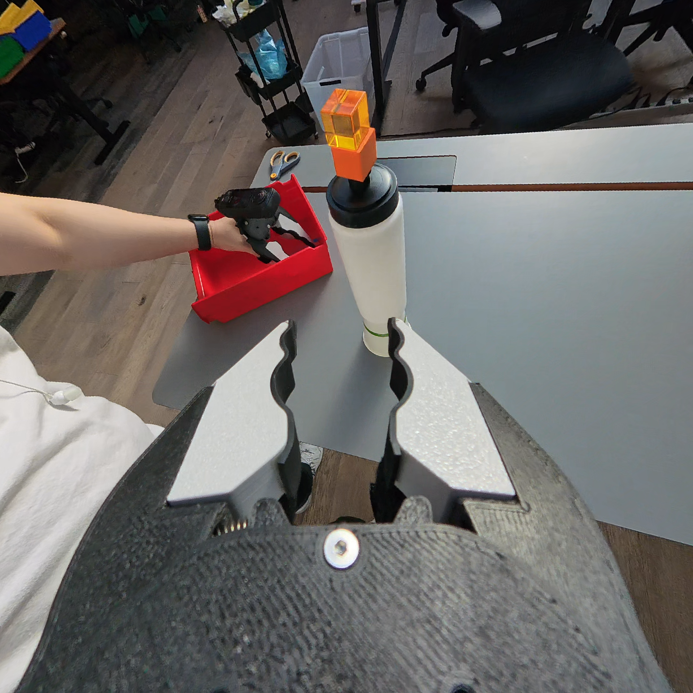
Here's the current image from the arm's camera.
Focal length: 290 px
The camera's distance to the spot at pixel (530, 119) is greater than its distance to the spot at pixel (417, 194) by 15.4 inches.
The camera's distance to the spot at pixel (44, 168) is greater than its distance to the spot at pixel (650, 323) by 92.0 inches.
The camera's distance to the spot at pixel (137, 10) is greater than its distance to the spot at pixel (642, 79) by 64.7 inches.
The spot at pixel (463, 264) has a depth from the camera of 22.1 inches.
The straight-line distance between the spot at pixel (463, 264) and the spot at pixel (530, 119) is 36.5 inches.
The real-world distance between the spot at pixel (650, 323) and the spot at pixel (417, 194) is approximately 19.0 inches.
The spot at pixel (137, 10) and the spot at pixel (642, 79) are 191.9 inches apart.
